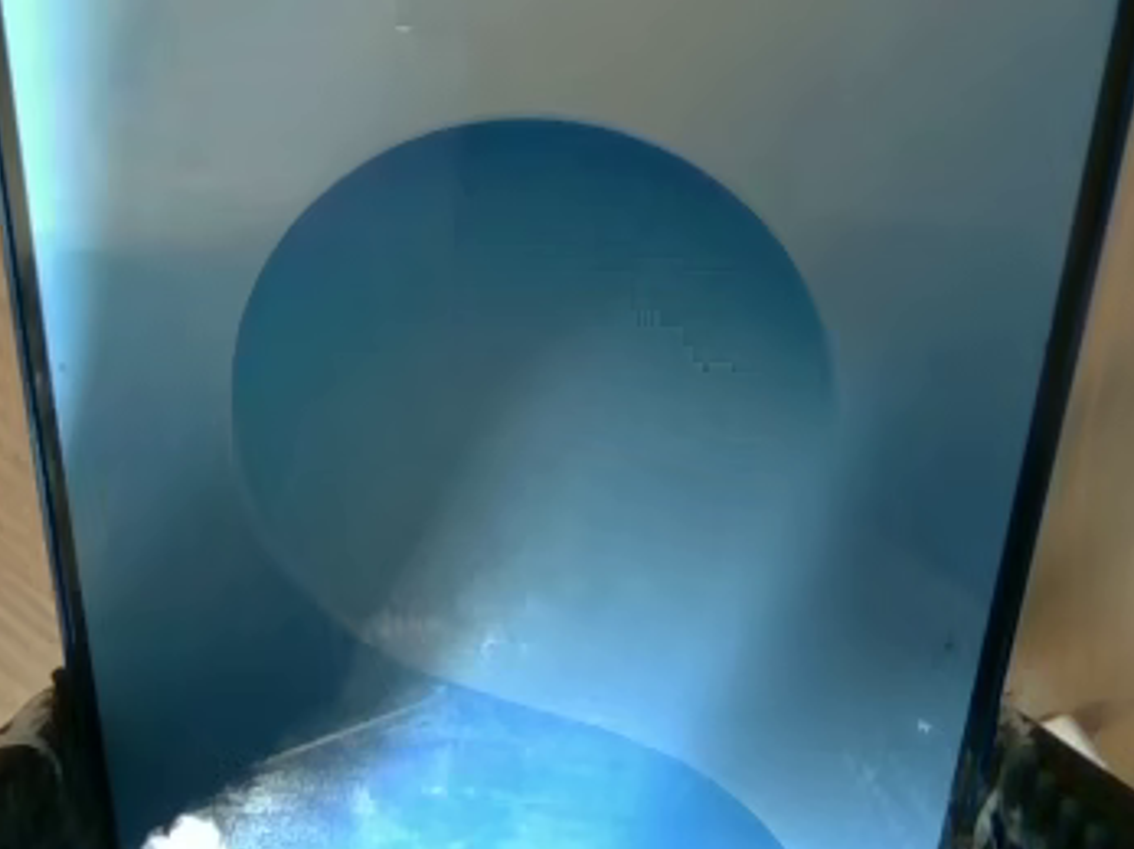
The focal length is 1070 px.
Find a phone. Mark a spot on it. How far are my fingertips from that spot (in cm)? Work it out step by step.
Where the fingertips would meet: at (524, 772), depth ~ 9.5 cm
Phone: at (560, 128), depth ~ 7.0 cm
Ahead = object depth - fingertip depth = 7.0 - 9.5 = -2.5 cm
Right of the fingertips ~ 0.3 cm
Down from the fingertips ~ -5.1 cm
Straight-line distance = sqrt(ahead**2 + right**2 + down**2) = sqrt((-2.5)**2 + 0.3**2 + (-5.1)**2) = 5.7 cm
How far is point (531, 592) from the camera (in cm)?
8.1
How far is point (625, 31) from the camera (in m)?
0.068
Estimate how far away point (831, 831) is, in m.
0.089
